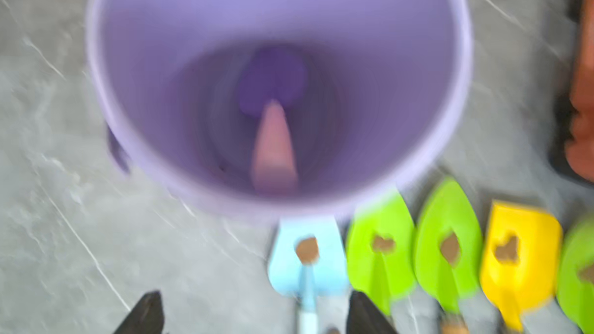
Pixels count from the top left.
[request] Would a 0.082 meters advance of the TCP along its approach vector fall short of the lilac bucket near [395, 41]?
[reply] yes
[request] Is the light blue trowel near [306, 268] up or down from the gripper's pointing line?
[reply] down
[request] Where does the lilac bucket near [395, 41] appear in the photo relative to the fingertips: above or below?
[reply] above
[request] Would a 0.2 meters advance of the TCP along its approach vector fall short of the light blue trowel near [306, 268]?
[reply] no
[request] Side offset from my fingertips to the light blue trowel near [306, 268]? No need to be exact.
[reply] 0.05 meters right
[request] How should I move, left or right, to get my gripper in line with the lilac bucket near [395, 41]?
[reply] right
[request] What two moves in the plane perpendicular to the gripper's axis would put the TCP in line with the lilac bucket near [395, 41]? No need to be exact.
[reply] 0.10 meters right, 0.04 meters up
